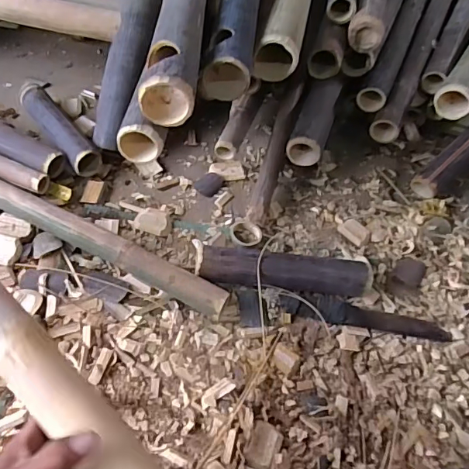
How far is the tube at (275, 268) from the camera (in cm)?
71.0
